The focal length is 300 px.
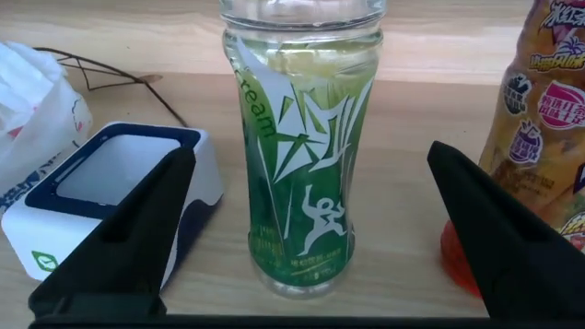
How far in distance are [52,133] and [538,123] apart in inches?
15.78

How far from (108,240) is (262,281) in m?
0.15

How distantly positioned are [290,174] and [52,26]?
1.903ft

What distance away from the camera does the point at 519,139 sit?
0.459 feet

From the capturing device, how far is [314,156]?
0.426 ft

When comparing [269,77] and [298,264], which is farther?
[298,264]

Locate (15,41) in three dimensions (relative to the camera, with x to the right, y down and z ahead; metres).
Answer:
(-0.480, -0.214, 0.517)

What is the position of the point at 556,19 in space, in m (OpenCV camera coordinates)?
(0.102, -0.056, 0.116)

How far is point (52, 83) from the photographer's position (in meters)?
0.33

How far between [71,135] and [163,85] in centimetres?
20.6

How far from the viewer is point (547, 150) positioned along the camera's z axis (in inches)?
5.16

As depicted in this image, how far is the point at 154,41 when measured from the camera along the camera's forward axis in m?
0.48

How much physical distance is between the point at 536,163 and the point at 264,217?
0.13 metres

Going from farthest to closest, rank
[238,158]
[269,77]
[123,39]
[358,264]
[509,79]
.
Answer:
[123,39] → [238,158] → [358,264] → [509,79] → [269,77]

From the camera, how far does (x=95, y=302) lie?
0.198ft

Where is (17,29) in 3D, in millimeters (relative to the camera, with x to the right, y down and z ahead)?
(-464, -229, 503)

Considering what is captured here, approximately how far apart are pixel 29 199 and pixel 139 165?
0.219 feet

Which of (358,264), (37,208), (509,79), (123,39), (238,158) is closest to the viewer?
(509,79)

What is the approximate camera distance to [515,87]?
0.447 ft

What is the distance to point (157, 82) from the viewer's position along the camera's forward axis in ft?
1.70

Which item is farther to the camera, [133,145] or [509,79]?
[133,145]

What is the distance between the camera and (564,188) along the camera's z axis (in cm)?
13.3
